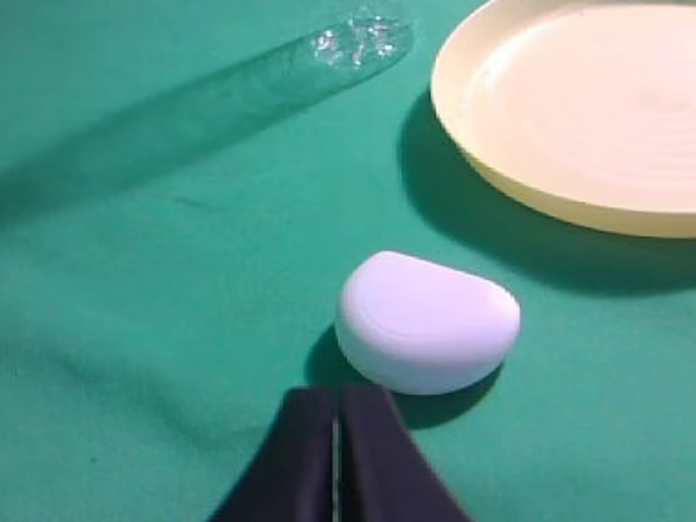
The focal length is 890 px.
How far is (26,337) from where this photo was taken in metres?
0.353

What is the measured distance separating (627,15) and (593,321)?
17.8 cm

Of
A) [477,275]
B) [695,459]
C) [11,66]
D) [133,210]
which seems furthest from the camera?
[11,66]

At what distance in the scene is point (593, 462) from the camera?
26.5 centimetres

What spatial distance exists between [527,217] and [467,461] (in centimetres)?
10.7

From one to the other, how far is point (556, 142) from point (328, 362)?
0.439 feet

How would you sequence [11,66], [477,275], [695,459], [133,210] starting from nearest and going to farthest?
[695,459]
[477,275]
[133,210]
[11,66]

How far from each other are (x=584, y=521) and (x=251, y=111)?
253mm

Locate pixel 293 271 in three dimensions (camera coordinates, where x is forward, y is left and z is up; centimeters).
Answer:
(34.7, 2.1, -0.4)

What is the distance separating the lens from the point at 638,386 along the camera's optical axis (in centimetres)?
27.9

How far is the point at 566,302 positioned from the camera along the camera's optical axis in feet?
1.009

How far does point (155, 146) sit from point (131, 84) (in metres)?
0.064

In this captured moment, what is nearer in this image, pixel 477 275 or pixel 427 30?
pixel 477 275

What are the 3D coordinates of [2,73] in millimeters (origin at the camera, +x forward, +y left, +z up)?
(507, 199, 108)

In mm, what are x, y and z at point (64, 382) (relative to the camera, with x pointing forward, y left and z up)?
(332, 105, -45)

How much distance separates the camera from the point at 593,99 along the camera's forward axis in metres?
0.377

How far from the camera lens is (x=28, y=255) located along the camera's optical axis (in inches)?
15.30

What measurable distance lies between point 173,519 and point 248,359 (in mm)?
62

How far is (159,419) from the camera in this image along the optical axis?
1.015 feet

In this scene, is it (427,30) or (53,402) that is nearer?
(53,402)

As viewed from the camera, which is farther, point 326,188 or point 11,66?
point 11,66

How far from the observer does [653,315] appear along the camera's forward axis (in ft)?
0.970

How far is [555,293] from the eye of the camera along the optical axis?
1.021 ft
